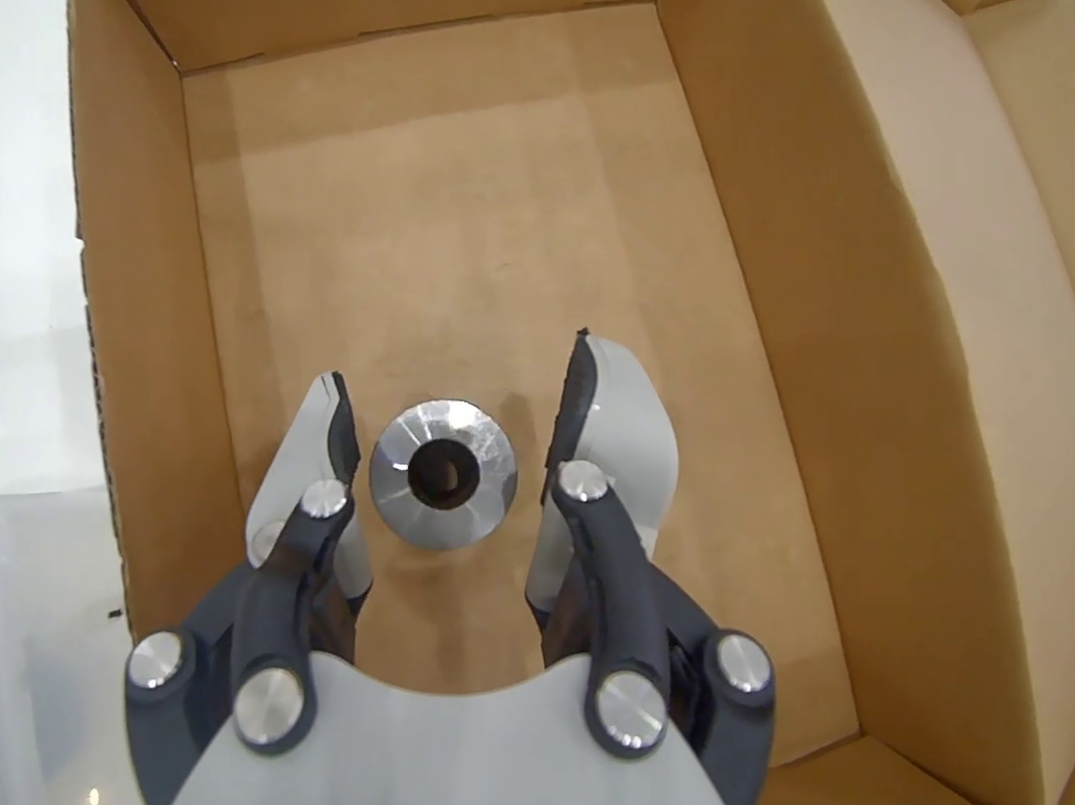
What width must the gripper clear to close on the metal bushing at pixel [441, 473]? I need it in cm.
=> Approx. 3.6 cm
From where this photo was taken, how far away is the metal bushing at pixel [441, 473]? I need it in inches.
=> Approx. 4.9 in
